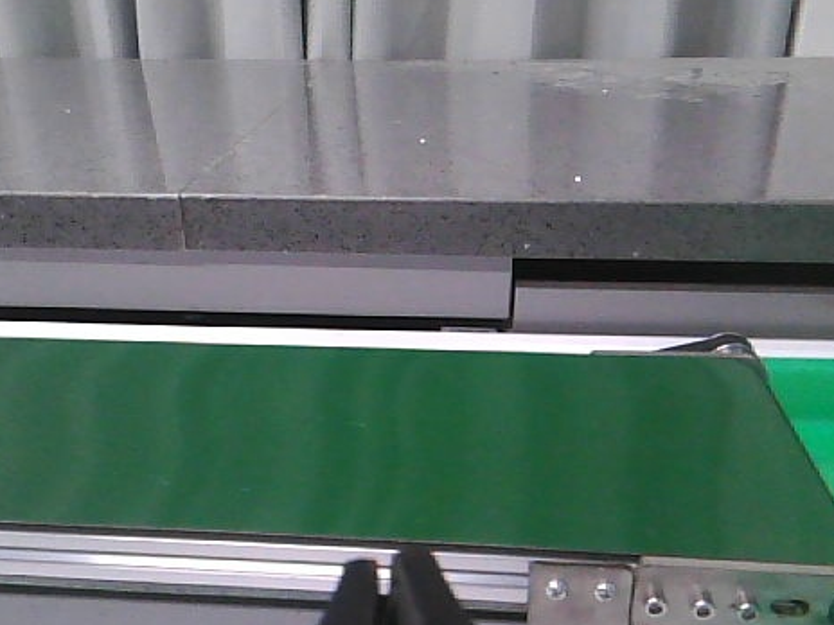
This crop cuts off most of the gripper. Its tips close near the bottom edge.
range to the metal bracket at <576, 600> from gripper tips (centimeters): 18.4
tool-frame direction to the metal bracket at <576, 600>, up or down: down
